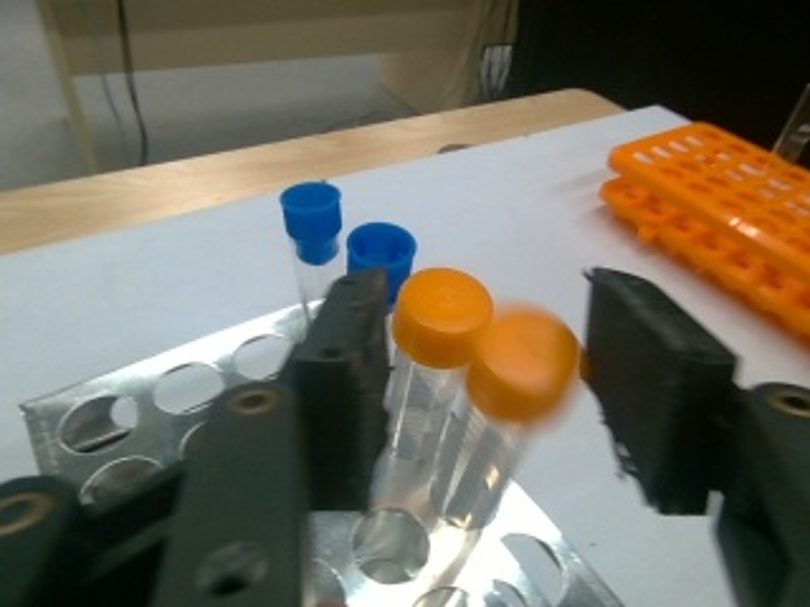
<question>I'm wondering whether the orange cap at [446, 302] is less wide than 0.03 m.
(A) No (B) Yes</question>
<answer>(B) Yes</answer>
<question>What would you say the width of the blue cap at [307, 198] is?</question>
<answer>0.014 m</answer>
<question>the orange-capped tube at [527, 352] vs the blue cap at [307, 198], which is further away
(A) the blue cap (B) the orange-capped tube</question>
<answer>(A) the blue cap</answer>
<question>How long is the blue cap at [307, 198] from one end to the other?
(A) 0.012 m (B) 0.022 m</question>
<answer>(B) 0.022 m</answer>
